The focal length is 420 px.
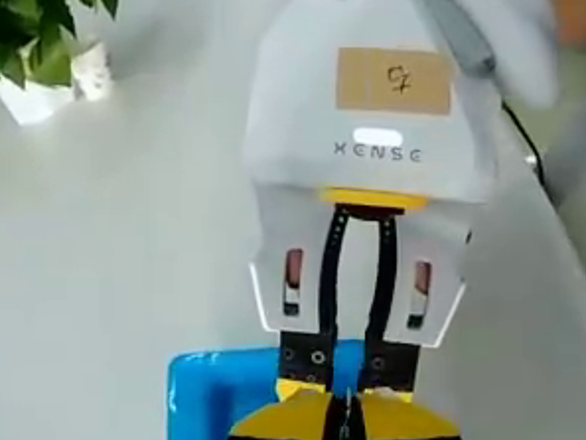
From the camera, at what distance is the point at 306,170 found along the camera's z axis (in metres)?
0.09

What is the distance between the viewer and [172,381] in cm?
22.7

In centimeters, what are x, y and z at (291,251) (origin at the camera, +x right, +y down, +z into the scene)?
(-0.1, 1.2, 16.1)

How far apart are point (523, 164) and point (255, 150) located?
1.178 ft

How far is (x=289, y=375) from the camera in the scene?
16.3cm

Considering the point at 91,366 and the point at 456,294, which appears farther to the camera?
the point at 91,366

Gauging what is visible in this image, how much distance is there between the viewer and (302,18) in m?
0.10

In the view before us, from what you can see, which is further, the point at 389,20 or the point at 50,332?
the point at 50,332

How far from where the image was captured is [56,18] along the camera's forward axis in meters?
0.41

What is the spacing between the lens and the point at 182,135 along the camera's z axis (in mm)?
458

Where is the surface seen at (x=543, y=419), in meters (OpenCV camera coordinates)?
(0.165, 0.138, 0.221)

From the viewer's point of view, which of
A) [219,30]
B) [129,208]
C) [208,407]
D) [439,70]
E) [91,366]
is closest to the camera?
[439,70]

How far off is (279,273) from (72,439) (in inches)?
9.48

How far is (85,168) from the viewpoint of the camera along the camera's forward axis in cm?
44.8

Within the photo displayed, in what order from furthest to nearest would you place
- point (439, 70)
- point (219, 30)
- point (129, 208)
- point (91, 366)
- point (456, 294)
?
point (219, 30) → point (129, 208) → point (91, 366) → point (456, 294) → point (439, 70)

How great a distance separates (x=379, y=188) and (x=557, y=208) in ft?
1.15

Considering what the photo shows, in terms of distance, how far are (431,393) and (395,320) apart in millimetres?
135

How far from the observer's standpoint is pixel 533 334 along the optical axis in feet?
0.86

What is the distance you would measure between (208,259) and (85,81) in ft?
1.22

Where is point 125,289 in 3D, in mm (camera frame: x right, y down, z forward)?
(-146, 59, 336)

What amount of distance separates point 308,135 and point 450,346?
23.5cm

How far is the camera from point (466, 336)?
27.2cm

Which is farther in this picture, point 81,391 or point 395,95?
point 81,391
